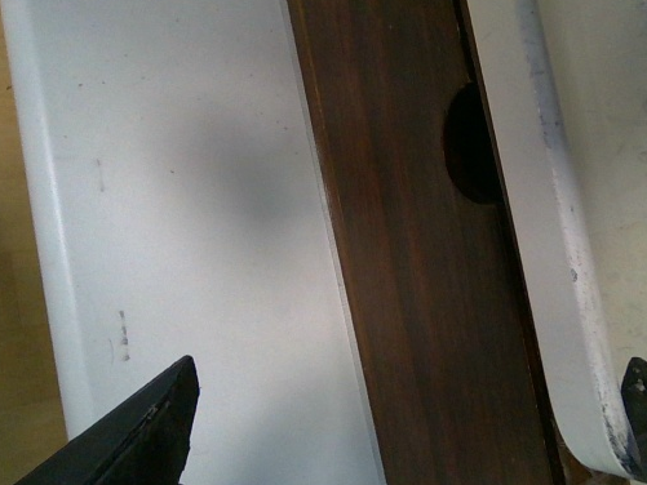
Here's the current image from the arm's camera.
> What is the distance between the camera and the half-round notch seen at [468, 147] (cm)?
Roughly 16.8 centimetres.
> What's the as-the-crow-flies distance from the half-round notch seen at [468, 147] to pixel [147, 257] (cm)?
Roughly 14.0 centimetres.
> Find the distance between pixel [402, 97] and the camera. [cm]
Roughly 19.3 centimetres.
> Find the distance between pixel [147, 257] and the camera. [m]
Roughly 0.225 metres.
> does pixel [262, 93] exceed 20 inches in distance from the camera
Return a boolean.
False
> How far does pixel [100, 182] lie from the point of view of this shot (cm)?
Roughly 22.2 centimetres.
